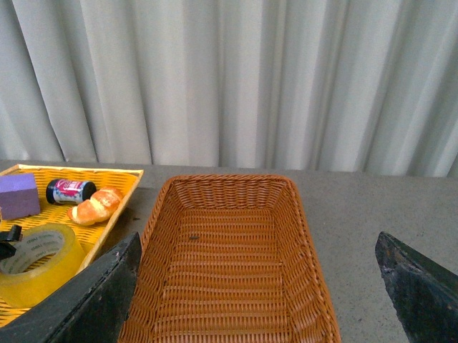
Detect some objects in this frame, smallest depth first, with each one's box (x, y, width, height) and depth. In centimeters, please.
1. yellow tape roll: [0, 224, 85, 84]; 35.7 cm
2. brown basket: [118, 175, 223, 168]; 44.4 cm
3. yellow basket: [0, 164, 143, 163]; 48.5 cm
4. orange croissant: [67, 187, 56, 39]; 49.7 cm
5. purple block: [0, 173, 40, 47]; 50.5 cm
6. black cylindrical bottle: [46, 179, 51, 25]; 54.4 cm

